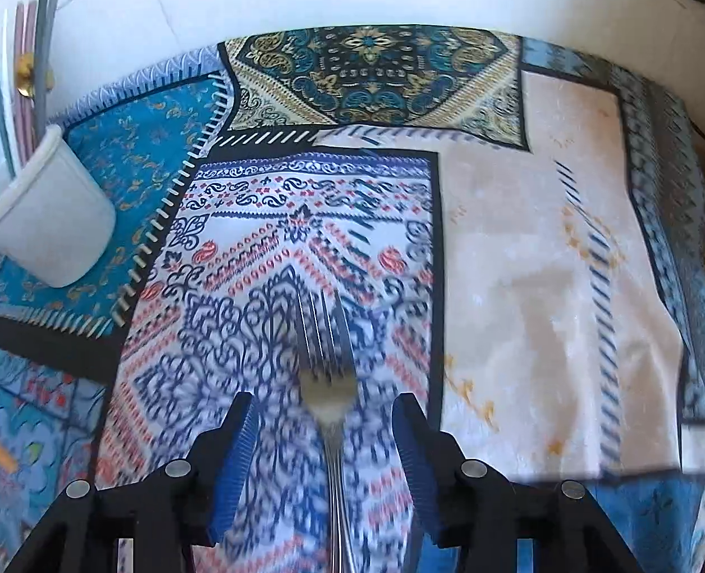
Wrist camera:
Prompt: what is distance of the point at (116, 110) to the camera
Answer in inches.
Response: 10.8in

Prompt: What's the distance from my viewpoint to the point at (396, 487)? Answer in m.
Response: 0.125m

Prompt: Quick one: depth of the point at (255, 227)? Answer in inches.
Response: 7.9in

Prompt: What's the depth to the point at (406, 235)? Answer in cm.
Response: 19.0cm

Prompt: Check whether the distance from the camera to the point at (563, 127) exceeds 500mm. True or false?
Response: false

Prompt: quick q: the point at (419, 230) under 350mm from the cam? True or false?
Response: true

